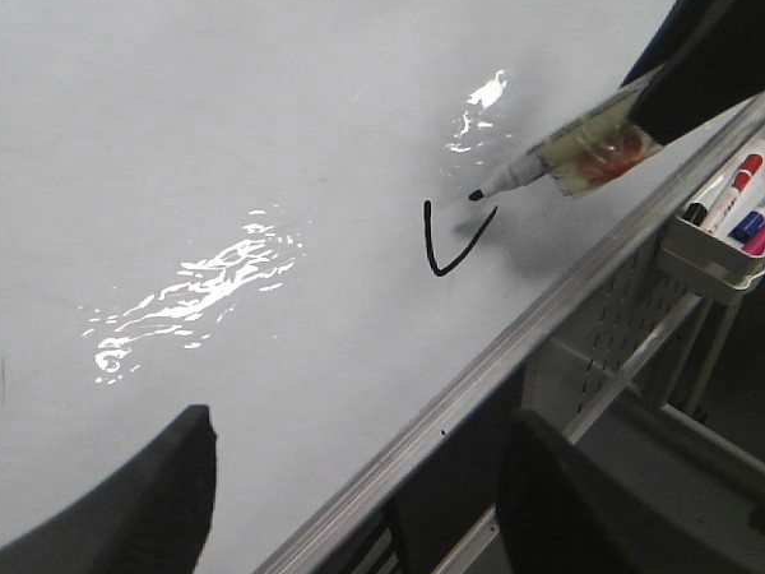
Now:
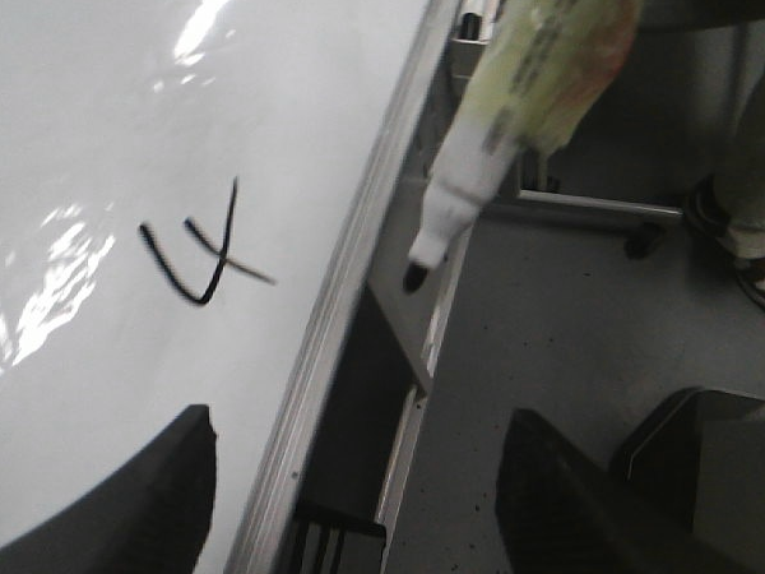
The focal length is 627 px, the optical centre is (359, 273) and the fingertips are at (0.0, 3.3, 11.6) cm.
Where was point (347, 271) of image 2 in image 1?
[543, 316]
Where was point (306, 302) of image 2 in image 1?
[504, 320]
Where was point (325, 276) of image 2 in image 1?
[526, 310]
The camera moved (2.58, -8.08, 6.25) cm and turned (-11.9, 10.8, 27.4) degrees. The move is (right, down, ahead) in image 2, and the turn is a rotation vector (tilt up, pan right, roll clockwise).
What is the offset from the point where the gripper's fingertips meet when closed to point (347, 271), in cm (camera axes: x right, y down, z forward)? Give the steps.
Match in image 1: (543, 316)
Lens distortion: small
Without the rotation = (543, 316) rotated by (11.9, -10.8, -27.4) degrees = (395, 129)
Shift in y = 129 - 271 = -142 px
Pixels from centre = 129 - 273 = -144 px
Depth = (focal length · move down - pixels from centre · move ahead) / shift = (627 · (-8.08) - (-144) · 6.25) / (-142) = (-5066.16 - (-900)) / (-142) = -4166.16 / (-142) = 29.3 cm
Right of the camera = (x - centre x) · depth / focal length = (347 - 359) · 29.3 / 627 = -0.6 cm
Down from the camera = (y - centre y) · depth / focal length = (271 - 273) · 29.3 / 627 = -0.1 cm
From the fingertips = (right, down, depth) - fingertips = (-0.6, -0.1, 29.3) - (0.0, 3.3, 11.6) = (-0.6, -3.4, 17.7) cm
Between the fingers? no
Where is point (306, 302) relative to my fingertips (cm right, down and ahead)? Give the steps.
Match in image 1: (504, 320)
Lens distortion: small
Without the rotation = (504, 320) rotated by (11.9, -10.8, -27.4) degrees = (363, 150)
Shift in y = 150 - 302 = -152 px
Pixels from centre = 150 - 273 = -123 px
Depth = (focal length · move down - pixels from centre · move ahead) / shift = (627 · (-8.08) - (-123) · 6.25) / (-152) = (-5066.16 - (-768.75)) / (-152) = -4297.41 / (-152) = 28.3 cm
Right of the camera = (x - centre x) · depth / focal length = (306 - 359) · 28.3 / 627 = -2.4 cm
Down from the camera = (y - centre y) · depth / focal length = (302 - 273) · 28.3 / 627 = 1.3 cm
From the fingertips = (right, down, depth) - fingertips = (-2.4, 1.3, 28.3) - (0.0, 3.3, 11.6) = (-2.4, -2.0, 16.7) cm
Between the fingers? no
